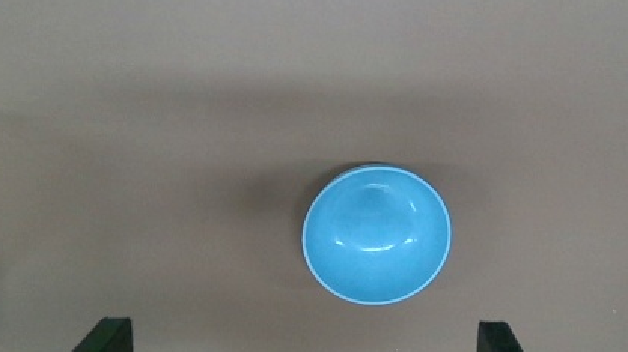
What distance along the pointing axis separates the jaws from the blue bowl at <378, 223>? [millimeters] Moving straight along its axis, the tool tip reaches the level of the blue bowl at <378, 223> after 396 millimeters.
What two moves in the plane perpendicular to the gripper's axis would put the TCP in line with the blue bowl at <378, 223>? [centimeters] In the gripper's frame, pointing the fingers straight at the blue bowl at <378, 223> calls for a shift of 4.2 centimeters right and 7.9 centimeters down.
